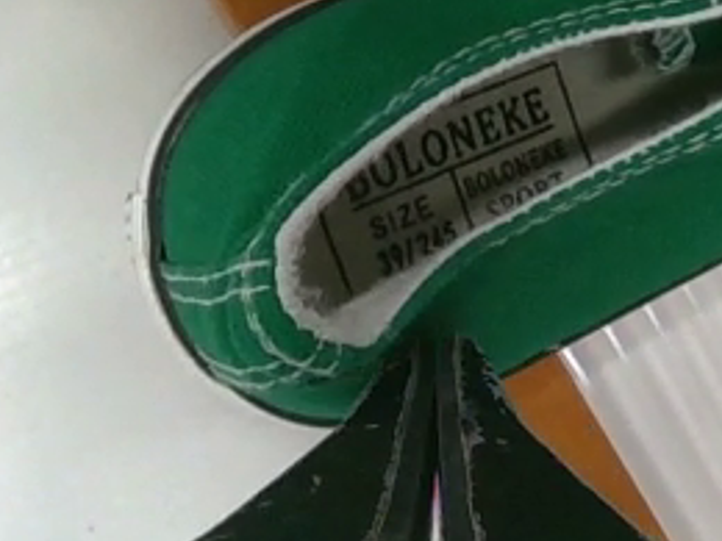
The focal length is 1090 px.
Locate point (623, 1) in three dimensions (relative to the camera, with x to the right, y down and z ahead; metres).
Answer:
(0.034, -0.035, 0.138)

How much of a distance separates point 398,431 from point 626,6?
67 millimetres

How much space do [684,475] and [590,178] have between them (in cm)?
11.3

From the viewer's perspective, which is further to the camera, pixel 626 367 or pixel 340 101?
pixel 626 367

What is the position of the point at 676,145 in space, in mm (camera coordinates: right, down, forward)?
(42, -17, 142)

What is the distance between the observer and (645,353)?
0.229 meters

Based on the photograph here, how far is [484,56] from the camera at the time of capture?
0.434ft

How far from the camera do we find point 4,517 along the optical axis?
0.201m

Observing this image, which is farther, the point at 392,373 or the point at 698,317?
the point at 698,317

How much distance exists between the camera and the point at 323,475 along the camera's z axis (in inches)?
3.74

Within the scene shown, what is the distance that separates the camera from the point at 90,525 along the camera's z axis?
205 millimetres

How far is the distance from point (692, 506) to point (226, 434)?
0.102 metres

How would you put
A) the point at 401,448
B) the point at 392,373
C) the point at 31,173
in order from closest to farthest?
the point at 401,448 < the point at 392,373 < the point at 31,173

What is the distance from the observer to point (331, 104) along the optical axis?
5.14 inches

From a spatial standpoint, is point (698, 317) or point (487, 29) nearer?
point (487, 29)

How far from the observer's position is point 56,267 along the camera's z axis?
20.1 cm

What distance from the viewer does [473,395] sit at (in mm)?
115

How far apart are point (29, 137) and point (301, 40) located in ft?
0.248

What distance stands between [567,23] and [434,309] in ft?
0.133

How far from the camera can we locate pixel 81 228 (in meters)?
0.201

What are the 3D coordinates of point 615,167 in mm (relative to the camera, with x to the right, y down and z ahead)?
(34, -14, 141)

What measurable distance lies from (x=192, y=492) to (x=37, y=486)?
2.7 cm

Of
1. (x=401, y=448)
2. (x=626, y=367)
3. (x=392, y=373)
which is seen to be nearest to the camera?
(x=401, y=448)
